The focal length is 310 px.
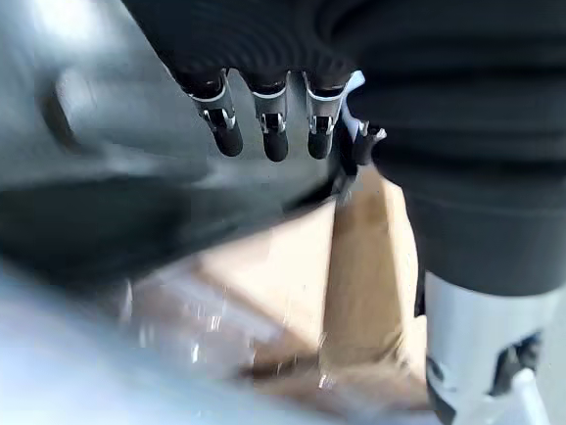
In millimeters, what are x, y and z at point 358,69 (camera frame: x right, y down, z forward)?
(15, -29, 62)

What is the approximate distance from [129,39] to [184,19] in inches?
5.58

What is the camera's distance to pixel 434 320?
74 mm

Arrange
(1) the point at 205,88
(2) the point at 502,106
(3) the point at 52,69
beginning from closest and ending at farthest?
1. (2) the point at 502,106
2. (1) the point at 205,88
3. (3) the point at 52,69

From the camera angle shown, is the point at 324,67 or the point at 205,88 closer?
the point at 324,67

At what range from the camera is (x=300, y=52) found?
0.072 meters

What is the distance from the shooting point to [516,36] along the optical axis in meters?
0.042

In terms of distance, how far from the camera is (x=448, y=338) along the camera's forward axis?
0.072 metres

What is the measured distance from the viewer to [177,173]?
190 millimetres

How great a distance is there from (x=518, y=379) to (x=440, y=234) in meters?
0.040

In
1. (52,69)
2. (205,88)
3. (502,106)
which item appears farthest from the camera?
(52,69)

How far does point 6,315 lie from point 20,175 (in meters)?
0.064

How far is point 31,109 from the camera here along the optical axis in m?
0.156

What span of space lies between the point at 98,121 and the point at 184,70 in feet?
0.350

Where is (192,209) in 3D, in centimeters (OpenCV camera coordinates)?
(-5.7, -0.2, 19.4)

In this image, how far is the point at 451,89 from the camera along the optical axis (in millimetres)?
50

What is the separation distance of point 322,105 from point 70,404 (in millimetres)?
172

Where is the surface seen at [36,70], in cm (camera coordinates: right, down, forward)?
(-12.3, -7.1, 15.9)

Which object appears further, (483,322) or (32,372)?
(32,372)

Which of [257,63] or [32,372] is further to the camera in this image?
[32,372]

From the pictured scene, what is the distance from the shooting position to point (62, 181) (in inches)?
6.25

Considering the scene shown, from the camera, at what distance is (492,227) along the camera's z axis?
55 mm

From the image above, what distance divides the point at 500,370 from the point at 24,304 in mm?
181
